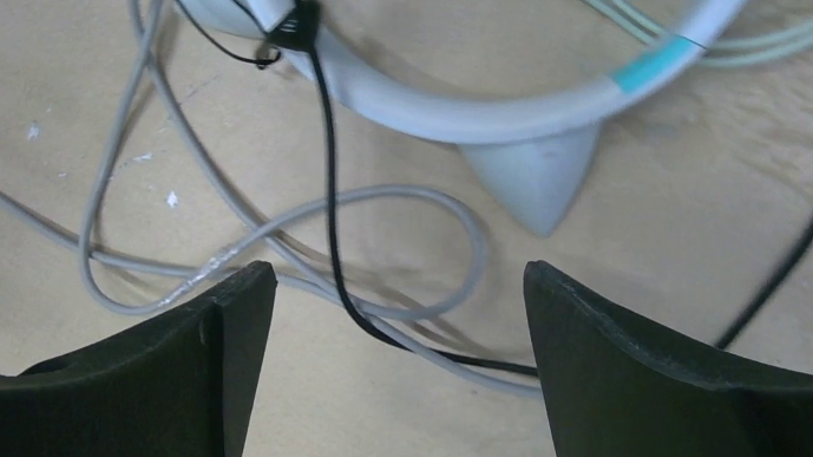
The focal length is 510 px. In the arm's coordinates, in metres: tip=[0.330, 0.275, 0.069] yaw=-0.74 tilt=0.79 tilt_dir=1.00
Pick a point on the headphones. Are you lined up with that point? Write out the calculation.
Headphones: pixel (531, 134)
Where the gripper would land if lowered straight down: (423, 239)
Gap right in the picture ≈ 0.039 m
Gap up in the picture ≈ 0.039 m
Picture right, in the arm's axes = (cos(yaw), sin(yaw)) = (cos(-0.74), sin(-0.74)) = (0.738, -0.674)
Picture up, in the arm's axes = (-sin(yaw), cos(yaw)) = (0.674, 0.738)
Move = gap right × picture right + gap up × picture up = 0.039 × (0.738, -0.674) + 0.039 × (0.674, 0.738) = (0.055, 0.002) m
New position = tip + move = (0.330, 0.275) + (0.055, 0.002) = (0.385, 0.277) m
Distance to move = √(0.055² + 0.002²) = 0.055 m
Lined up (within 0.02 m)? 0.055 ≥ 0.02, so no
